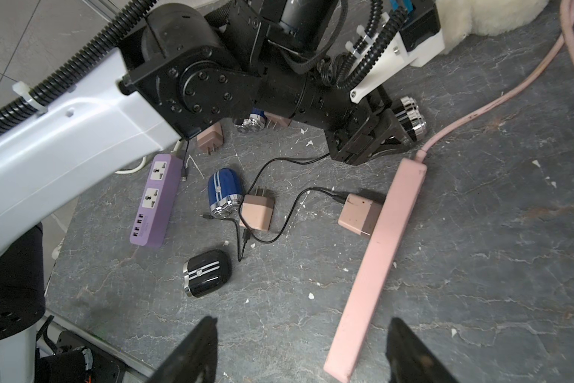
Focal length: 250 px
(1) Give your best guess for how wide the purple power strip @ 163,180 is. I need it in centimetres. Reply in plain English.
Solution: The true width of the purple power strip @ 163,180 is 6 centimetres.
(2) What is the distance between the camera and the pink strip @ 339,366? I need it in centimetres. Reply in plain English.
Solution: The distance between the lens and the pink strip @ 339,366 is 25 centimetres.
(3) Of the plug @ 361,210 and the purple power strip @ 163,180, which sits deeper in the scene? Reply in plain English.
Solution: From the camera's viewpoint, the farther of the plug @ 361,210 and the purple power strip @ 163,180 is the purple power strip.
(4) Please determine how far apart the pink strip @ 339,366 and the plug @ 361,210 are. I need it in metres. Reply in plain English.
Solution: distance from the pink strip @ 339,366 to the plug @ 361,210 is roughly 0.15 metres
